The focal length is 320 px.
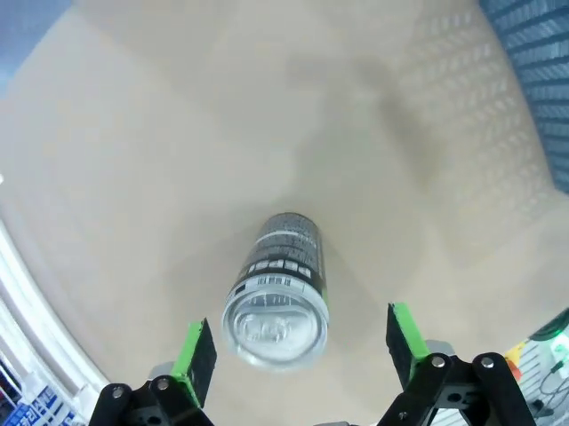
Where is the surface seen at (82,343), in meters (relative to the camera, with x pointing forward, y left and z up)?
(0.340, 0.273, -0.148)

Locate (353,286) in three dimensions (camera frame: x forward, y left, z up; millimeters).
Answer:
(293, -58, -53)

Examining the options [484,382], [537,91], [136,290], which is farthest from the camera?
[136,290]

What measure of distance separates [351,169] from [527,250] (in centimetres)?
21.1

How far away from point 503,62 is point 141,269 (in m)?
0.405

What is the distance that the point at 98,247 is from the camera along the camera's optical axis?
29.6cm

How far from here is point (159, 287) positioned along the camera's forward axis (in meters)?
0.305

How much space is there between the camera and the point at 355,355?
0.318m

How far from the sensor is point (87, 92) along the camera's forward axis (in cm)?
24.8

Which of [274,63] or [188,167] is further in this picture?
[188,167]

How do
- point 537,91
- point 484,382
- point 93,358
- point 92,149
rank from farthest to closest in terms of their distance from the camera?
point 93,358
point 92,149
point 537,91
point 484,382

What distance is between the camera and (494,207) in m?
0.263

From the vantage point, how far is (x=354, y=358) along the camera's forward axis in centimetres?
31.9

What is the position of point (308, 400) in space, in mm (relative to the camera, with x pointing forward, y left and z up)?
(341, -20, -201)

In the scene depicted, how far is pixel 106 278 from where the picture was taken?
307 millimetres

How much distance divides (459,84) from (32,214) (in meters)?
0.464

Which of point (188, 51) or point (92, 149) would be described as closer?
point (188, 51)

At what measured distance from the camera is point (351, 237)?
27.9 cm

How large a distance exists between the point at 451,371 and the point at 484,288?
0.811 feet

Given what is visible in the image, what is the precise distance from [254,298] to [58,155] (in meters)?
0.283

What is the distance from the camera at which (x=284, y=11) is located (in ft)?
0.730

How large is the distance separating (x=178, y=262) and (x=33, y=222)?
0.655 feet

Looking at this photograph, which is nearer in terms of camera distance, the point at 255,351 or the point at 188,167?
the point at 255,351
